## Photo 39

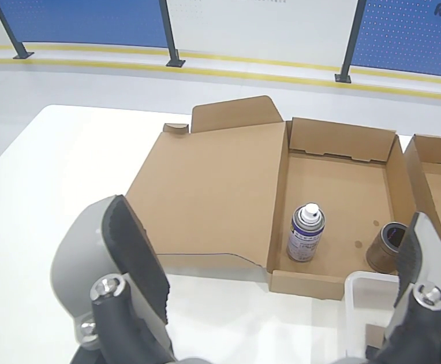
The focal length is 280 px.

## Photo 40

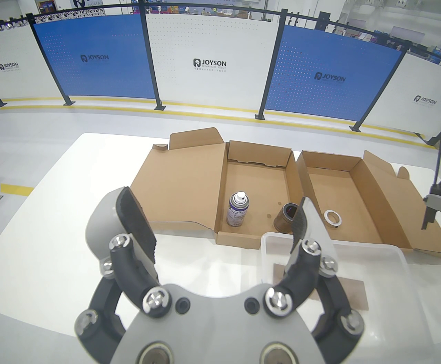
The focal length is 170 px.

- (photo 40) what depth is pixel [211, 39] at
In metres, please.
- 1.771 m.
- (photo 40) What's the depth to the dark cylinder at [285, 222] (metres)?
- 0.390 m.
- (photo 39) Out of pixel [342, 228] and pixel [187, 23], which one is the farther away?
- Pixel [187, 23].
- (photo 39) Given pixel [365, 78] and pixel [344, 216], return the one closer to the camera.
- Pixel [344, 216].
